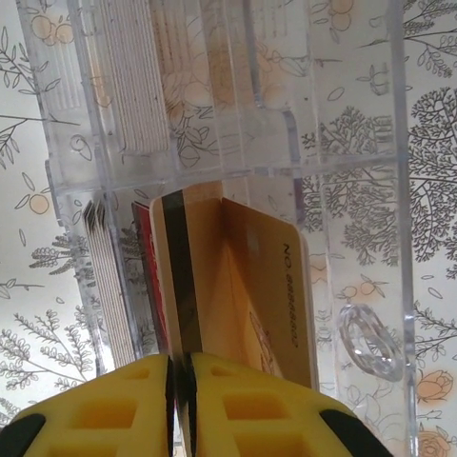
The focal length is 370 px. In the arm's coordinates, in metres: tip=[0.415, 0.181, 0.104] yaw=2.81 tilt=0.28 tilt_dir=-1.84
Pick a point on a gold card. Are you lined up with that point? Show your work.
Gold card: pixel (259, 286)
Where the gripper would land: (180, 272)
Offset right in the picture: about 0.022 m
Offset up in the picture: about 0.017 m, after correcting for the viewing angle (in raw pixels, the point is below the landing spot)
Picture right, in the arm's axes = (cos(yaw), sin(yaw)) = (cos(2.81), sin(2.81)) = (-0.946, 0.326)
Picture up, in the arm's axes = (-sin(yaw), cos(yaw)) = (-0.326, -0.946)
Move = offset right * picture right + offset up * picture up = 0.022 * (-0.946, 0.326) + 0.017 * (-0.326, -0.946) = (-0.026, -0.009) m
New position = tip + move = (0.415, 0.181) + (-0.026, -0.009) = (0.389, 0.172) m
Length of the move = sqrt((-0.026)^2 + (-0.009)^2) = 0.028 m
Lined up (within 0.02 m)? 0.028 >= 0.02, so no
